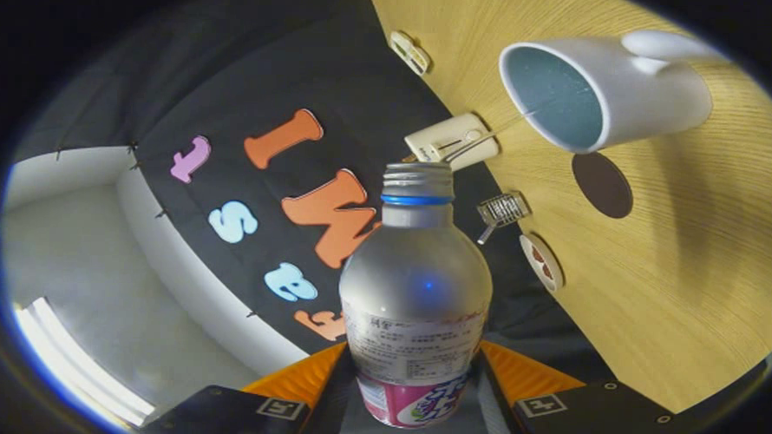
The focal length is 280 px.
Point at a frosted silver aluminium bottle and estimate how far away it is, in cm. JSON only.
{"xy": [417, 283], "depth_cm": 9.1}
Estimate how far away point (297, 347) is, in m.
1.273
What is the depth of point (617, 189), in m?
0.218
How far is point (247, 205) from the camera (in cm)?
82.4
